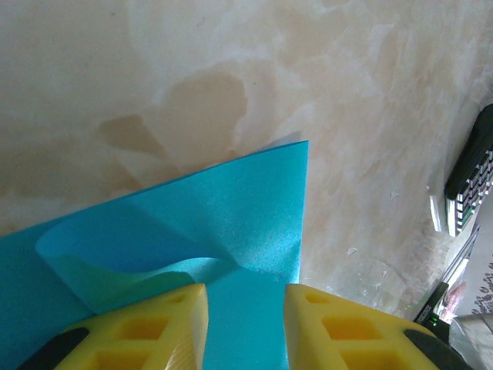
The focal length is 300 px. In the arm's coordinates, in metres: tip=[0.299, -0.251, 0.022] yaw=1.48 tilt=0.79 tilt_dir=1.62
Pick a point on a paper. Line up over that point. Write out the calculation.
Paper: pixel (221, 227)
Spot straight below the gripper: (225, 285)
Error right in the picture ≈ -0.002 m
Error up in the picture ≈ 0.023 m
Picture right, in the arm's axes = (cos(yaw), sin(yaw)) = (cos(1.48), sin(1.48)) = (0.091, 0.996)
Picture up, in the arm's axes = (-sin(yaw), cos(yaw)) = (-0.996, 0.091)
Move = error right × picture right + error up × picture up = -0.002 × (0.091, 0.996) + 0.023 × (-0.996, 0.091) = (-0.023, 0.000) m
New position = tip + move = (0.299, -0.251) + (-0.023, 0.000) = (0.276, -0.251) m
Length of the move = √((-0.023)² + 0.000²) = 0.023 m
Already lined up (within 0.02 m)? 0.023 ≥ 0.02, so no
